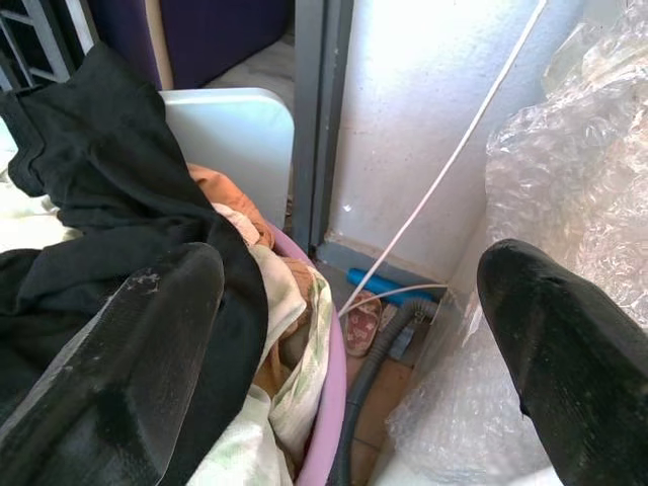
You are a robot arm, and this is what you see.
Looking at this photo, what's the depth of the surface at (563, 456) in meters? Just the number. 0.07
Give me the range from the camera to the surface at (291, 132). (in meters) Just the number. 0.41
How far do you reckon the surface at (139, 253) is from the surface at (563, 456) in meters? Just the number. 0.21
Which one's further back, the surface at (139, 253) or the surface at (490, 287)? surface at (139, 253)
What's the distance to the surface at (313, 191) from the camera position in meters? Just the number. 0.88
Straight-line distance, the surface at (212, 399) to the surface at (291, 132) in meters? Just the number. 0.29
